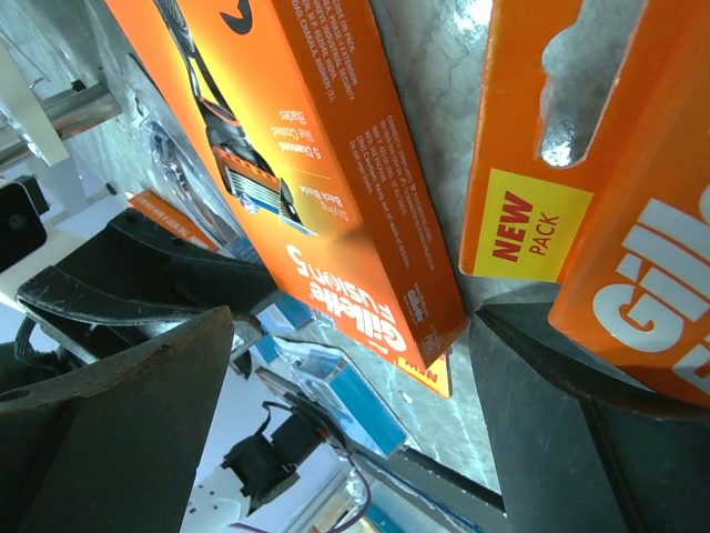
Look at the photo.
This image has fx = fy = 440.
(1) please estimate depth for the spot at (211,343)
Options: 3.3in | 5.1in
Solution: 5.1in
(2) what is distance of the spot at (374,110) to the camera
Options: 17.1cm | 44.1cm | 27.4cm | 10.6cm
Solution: 10.6cm
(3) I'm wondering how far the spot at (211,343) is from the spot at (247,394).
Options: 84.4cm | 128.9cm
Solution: 84.4cm
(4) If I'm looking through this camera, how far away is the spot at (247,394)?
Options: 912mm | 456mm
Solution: 912mm
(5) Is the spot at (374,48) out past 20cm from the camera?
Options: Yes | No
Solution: No
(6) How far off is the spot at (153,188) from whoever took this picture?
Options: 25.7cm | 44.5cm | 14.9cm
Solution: 44.5cm
